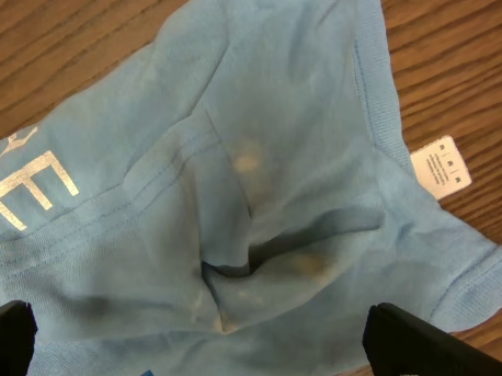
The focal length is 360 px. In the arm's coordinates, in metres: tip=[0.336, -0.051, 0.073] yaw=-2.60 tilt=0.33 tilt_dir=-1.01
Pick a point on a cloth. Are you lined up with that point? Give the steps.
Cloth: at (201, 218)
Spot straight below the gripper: (200, 255)
Offset right in the image ≈ 0.000 m
Offset up in the image ≈ 0.016 m
Image right, in the arm's axes = (cos(yaw), sin(yaw)) = (cos(-2.60), sin(-2.60)) = (-0.857, -0.516)
Image up, in the arm's axes = (-sin(yaw), cos(yaw)) = (0.516, -0.857)
Move = offset right × image right + offset up × image up = 0.000 × (-0.857, -0.516) + 0.016 × (0.516, -0.857) = (0.008, -0.014) m
Goal = tip + move = (0.336, -0.051) + (0.008, -0.014) = (0.344, -0.065) m
Length of the move = √(0.008² + (-0.014)²) = 0.016 m
Lined up (within 0.02 m)? 0.016 < 0.02, so yes
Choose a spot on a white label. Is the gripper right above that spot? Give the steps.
White label: at (437, 160)
Spot straight below the gripper: (200, 255)
Offset right in the image ≈ 0.114 m
Offset up in the image ≈ 0.042 m
Image right, in the arm's axes = (cos(yaw), sin(yaw)) = (cos(-2.60), sin(-2.60)) = (-0.857, -0.516)
Image up, in the arm's axes = (-sin(yaw), cos(yaw)) = (0.516, -0.857)
Move = offset right × image right + offset up × image up = 0.114 × (-0.857, -0.516) + 0.042 × (0.516, -0.857) = (-0.076, -0.095) m
Goal = tip + move = (0.336, -0.051) + (-0.076, -0.095) = (0.260, -0.146) m
Length of the move = √((-0.076)² + (-0.095)²) = 0.122 m
Lined up (within 0.02 m)? 0.122 ≥ 0.02, so no
